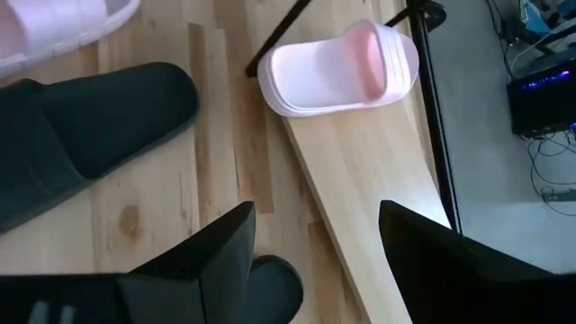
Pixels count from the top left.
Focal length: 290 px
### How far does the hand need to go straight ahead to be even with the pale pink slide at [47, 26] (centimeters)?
16.0 centimetres

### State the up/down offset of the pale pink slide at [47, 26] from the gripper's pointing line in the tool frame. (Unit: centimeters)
up 7.6 centimetres

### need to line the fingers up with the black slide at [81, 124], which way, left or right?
left

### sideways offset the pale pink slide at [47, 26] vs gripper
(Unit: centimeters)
left 20.9 centimetres

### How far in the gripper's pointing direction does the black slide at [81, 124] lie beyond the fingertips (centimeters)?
14.2 centimetres

